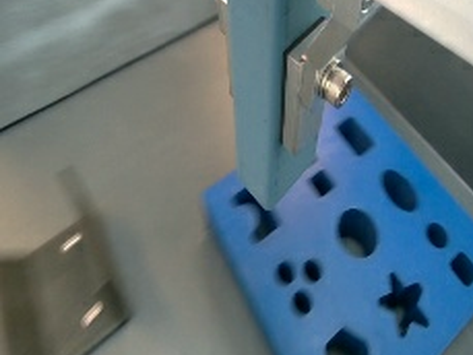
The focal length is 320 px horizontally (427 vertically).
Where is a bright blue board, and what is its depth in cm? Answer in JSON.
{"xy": [360, 159], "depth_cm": 37.5}
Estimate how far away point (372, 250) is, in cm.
33.9
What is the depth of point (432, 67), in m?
0.42
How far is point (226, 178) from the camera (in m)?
0.36
